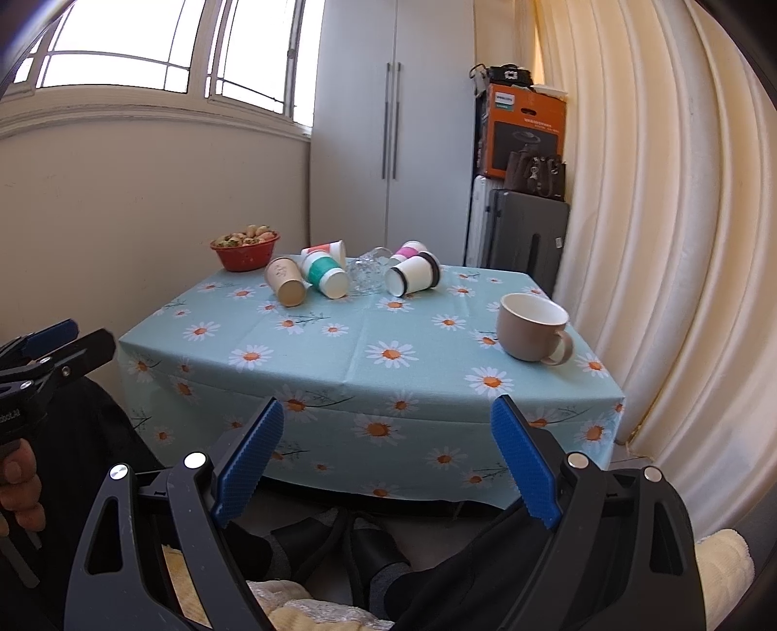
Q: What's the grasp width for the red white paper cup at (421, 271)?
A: ~6.3 cm
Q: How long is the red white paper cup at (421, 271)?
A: ~10.9 cm
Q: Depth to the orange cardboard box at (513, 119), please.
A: ~117.6 cm
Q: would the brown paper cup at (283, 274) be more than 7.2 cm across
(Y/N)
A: N
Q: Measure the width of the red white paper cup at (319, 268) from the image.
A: ~6.0 cm
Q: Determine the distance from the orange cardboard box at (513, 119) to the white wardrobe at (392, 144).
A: ~74.6 cm
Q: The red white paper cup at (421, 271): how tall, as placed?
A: ~6.6 cm
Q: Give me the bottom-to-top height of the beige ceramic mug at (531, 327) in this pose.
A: ~7.0 cm
